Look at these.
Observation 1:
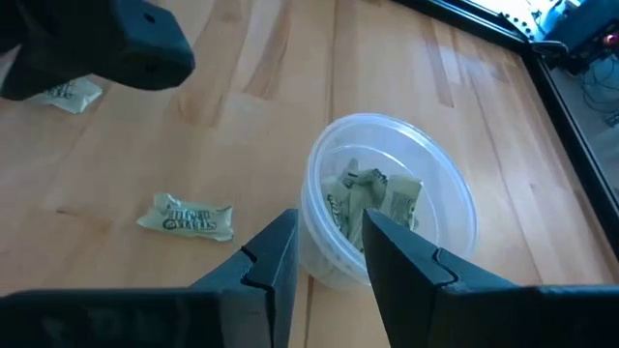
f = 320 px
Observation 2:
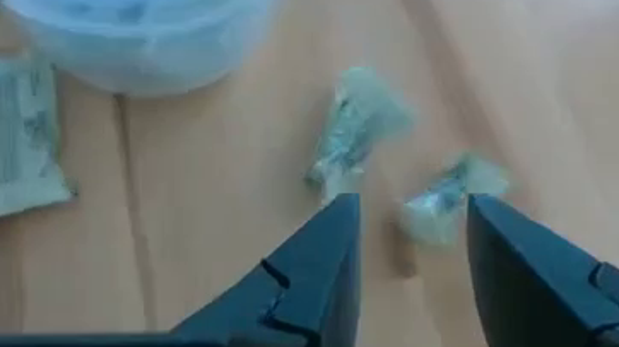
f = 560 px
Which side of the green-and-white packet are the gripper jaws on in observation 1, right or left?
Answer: right
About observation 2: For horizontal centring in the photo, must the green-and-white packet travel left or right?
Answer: right
